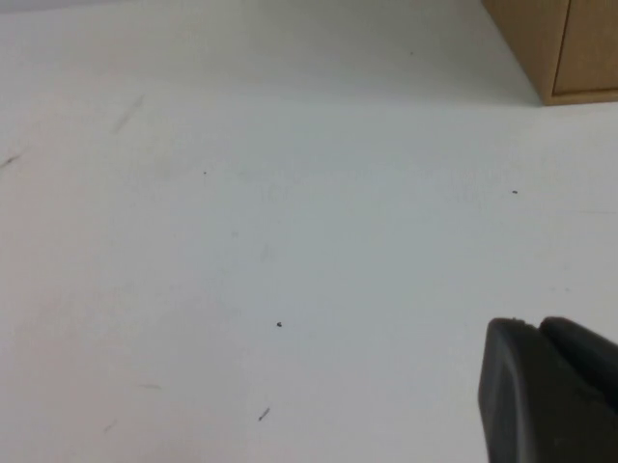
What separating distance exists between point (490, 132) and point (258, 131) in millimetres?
123

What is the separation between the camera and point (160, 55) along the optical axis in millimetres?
413

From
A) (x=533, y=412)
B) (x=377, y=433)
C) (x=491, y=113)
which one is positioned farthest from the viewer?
(x=491, y=113)

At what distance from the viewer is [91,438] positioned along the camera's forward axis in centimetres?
20.3

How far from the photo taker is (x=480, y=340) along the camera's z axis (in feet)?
0.704

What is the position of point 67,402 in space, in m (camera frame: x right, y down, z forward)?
(-0.085, 0.059, 0.213)

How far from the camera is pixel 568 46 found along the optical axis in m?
0.285

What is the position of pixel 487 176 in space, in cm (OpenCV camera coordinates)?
(8.7, -3.0, 27.9)

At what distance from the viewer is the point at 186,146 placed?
0.324 meters

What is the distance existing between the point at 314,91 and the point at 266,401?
0.206m

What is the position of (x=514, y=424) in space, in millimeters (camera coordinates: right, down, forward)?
(30, 26, 84)

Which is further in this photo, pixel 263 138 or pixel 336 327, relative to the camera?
pixel 263 138

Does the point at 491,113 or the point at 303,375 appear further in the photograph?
the point at 491,113

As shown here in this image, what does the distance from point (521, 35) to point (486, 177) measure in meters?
0.105

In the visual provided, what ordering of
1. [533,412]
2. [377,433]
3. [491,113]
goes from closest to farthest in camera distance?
1. [533,412]
2. [377,433]
3. [491,113]

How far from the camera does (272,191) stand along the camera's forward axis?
0.287 metres

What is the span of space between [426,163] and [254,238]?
9.4 cm

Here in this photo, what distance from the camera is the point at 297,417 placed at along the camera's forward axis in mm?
202

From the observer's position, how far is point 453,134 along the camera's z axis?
0.305m

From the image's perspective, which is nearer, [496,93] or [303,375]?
[303,375]

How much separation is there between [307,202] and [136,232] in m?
0.082

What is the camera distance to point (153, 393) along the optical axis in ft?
0.697
